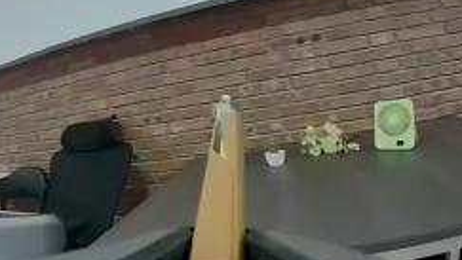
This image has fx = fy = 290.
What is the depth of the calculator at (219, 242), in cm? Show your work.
True span ≈ 1.7 cm
Endpoints: (192, 242), (242, 242)
Span in pixels = 242 − 192 = 50 px
Distance = focal length × true span ÷ span in pixels = 290 × 1.7 ÷ 50 = 9.9 cm
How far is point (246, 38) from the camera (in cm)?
127.2
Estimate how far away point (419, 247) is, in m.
0.407
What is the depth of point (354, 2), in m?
1.162
